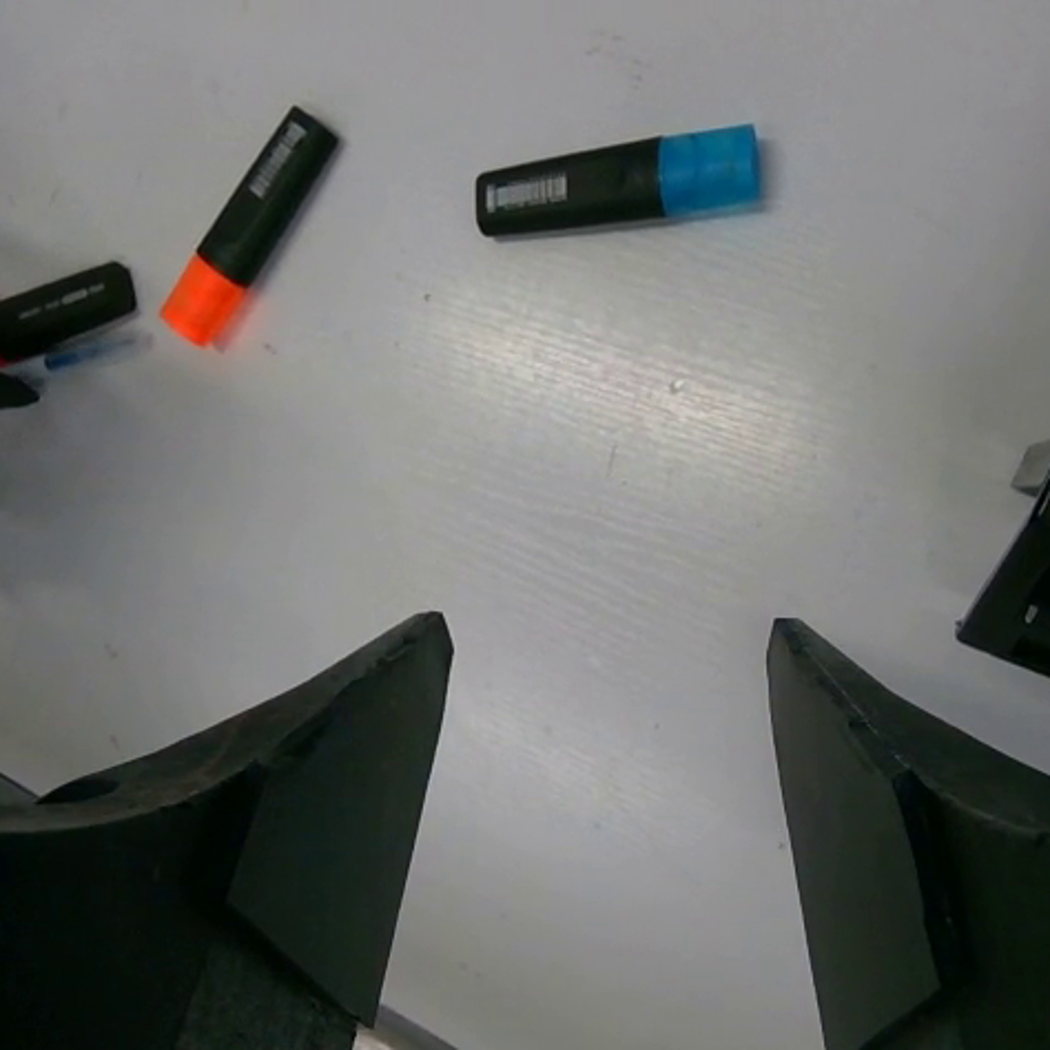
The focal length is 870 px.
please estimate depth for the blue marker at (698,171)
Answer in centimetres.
29.3
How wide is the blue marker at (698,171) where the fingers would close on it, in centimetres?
2.5
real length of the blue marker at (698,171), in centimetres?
10.5
